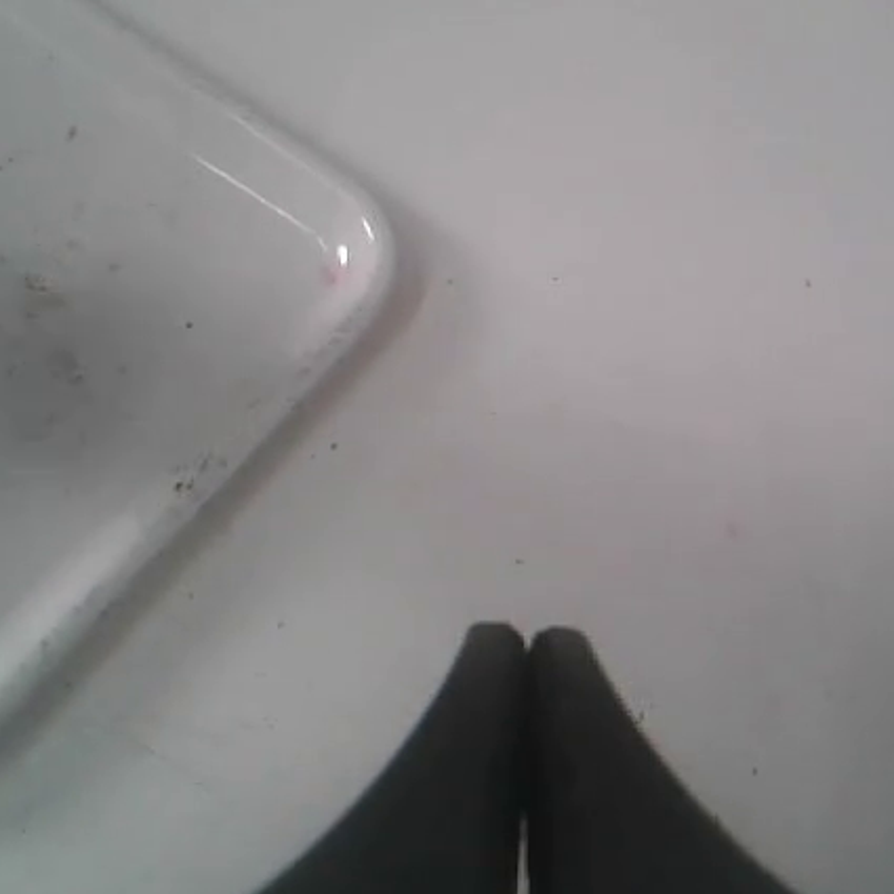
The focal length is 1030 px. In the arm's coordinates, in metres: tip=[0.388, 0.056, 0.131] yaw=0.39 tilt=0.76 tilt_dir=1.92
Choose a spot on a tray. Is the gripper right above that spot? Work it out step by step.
Tray: at (112, 274)
Going straight down, the gripper lands at: (489, 793)
Gap right in the image: about -0.103 m
Gap up in the image: about 0.128 m
Image right, in the arm's axes = (cos(yaw), sin(yaw)) = (cos(0.39), sin(0.39)) = (0.925, 0.380)
Image up, in the arm's axes = (-sin(yaw), cos(yaw)) = (-0.380, 0.925)
Move = gap right * image right + gap up * image up = -0.103 * (0.925, 0.380) + 0.128 * (-0.380, 0.925) = (-0.144, 0.079) m
Goal = tip + move = (0.388, 0.056) + (-0.144, 0.079) = (0.244, 0.135) m
Length of the move = sqrt((-0.144)^2 + 0.079^2) = 0.164 m
Lined up (within 0.02 m)? 0.164 >= 0.02, so no
